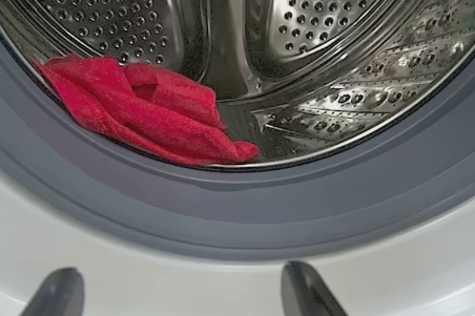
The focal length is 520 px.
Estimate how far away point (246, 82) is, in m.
0.573
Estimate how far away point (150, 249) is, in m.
0.274
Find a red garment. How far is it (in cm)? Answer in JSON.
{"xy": [139, 104], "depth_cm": 29.5}
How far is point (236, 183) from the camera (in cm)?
30.2
